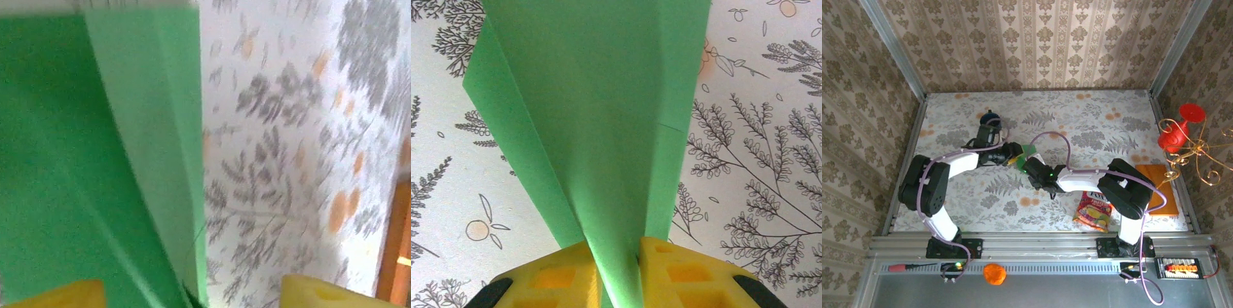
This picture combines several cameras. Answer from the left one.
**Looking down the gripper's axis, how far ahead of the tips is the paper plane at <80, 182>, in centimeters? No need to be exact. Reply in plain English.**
Moving straight along its axis, the tool tip reaches the level of the paper plane at <80, 182> after 5 cm.

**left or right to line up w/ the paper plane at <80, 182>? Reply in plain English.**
With the gripper as reference, the paper plane at <80, 182> sits to the left.

